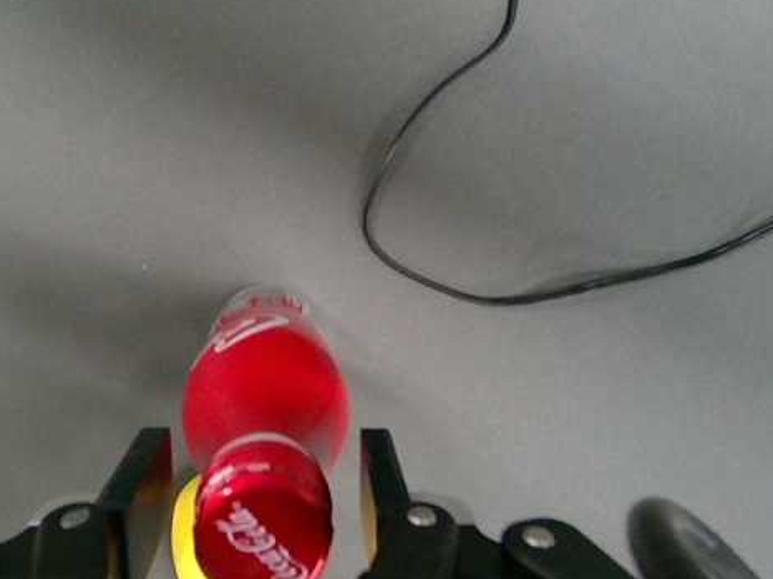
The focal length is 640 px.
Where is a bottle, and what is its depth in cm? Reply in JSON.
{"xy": [264, 398], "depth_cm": 15.8}
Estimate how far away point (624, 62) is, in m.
0.303
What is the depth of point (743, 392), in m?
0.316
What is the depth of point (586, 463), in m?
0.312
